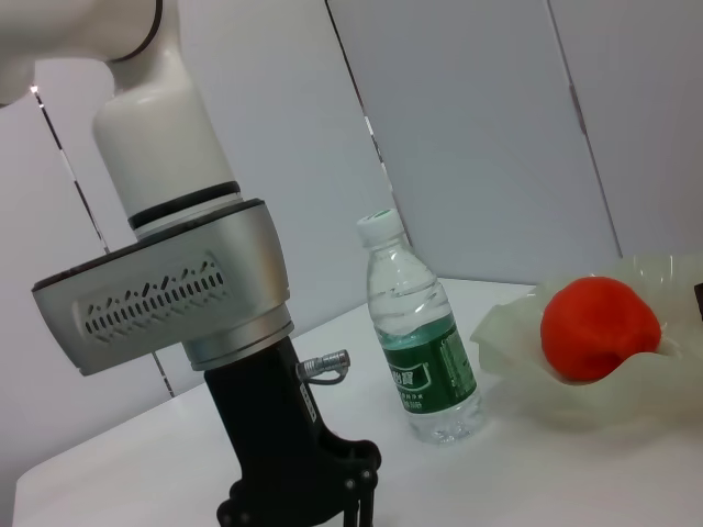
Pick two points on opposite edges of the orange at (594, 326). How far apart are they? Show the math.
Physical span ≈ 8.3 cm
Edges: (544, 352), (643, 301)
Span in pixels = sqrt((643 - 544)^2 + (352 - 301)^2) = 111 px
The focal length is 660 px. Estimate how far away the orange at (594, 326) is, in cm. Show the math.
Distance from the camera = focal length * physical span / span in pixels = 660 * 8.3 / 111 = 49.4 cm
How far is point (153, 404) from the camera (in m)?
0.86
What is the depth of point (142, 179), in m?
0.33
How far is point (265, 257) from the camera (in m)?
0.33
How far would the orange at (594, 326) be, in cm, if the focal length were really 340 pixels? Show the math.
Distance from the camera = focal length * physical span / span in pixels = 340 * 8.3 / 111 = 25.4 cm
